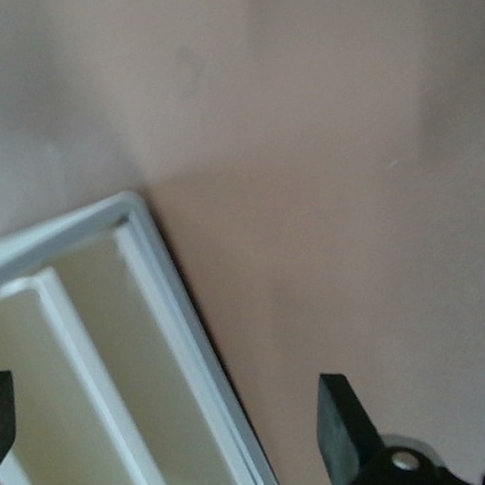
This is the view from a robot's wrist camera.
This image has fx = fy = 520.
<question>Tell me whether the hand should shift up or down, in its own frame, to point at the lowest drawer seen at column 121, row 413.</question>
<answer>It's down in the gripper's frame.</answer>
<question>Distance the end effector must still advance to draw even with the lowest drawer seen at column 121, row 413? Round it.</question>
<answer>0.17m or so.</answer>
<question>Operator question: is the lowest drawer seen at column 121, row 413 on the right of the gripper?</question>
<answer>no</answer>
